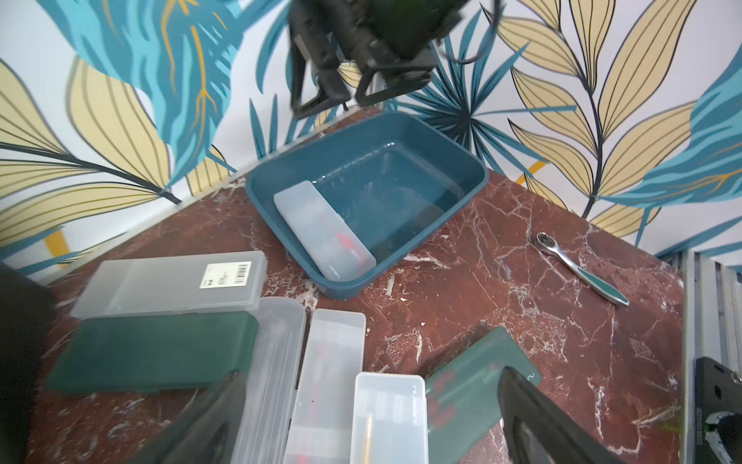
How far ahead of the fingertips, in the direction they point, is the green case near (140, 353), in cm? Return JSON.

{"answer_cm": 12.9}

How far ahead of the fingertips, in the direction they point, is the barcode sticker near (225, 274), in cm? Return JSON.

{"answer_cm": 20.8}

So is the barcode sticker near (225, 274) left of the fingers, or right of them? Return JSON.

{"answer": "left"}

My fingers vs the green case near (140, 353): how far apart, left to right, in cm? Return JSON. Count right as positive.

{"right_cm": -24.5}

